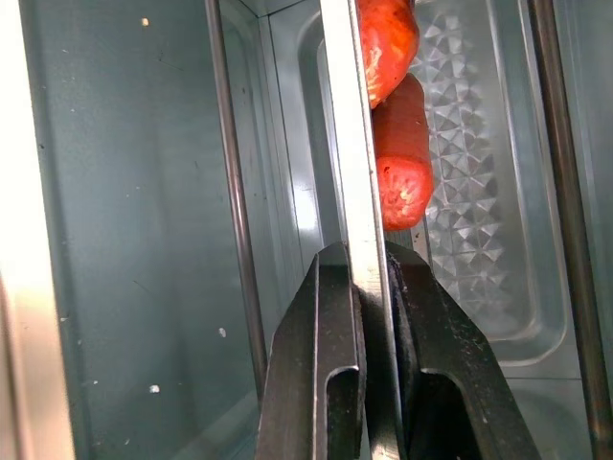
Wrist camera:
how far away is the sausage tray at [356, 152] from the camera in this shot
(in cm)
About 7.5 cm from the camera.
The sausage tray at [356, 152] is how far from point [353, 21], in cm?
About 2.8 cm.
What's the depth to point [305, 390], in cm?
Its depth is about 5.7 cm.
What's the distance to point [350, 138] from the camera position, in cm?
The depth is 7.6 cm.
